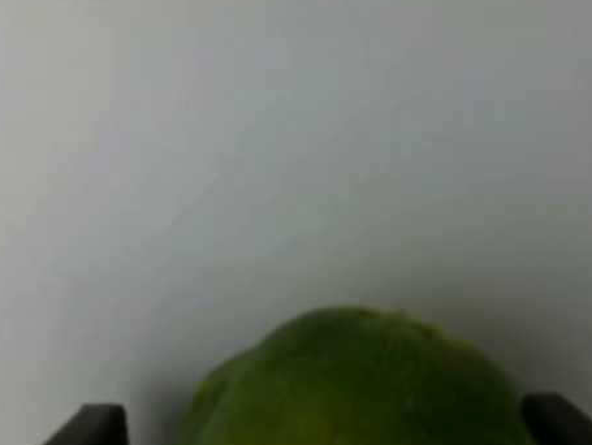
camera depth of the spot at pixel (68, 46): 13.7 cm
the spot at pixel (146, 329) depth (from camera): 14.2 cm
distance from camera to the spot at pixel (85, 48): 13.7 cm
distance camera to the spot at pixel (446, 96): 13.8 cm
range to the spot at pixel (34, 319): 14.2 cm
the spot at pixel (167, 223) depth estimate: 14.0 cm
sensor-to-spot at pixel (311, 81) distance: 13.8 cm
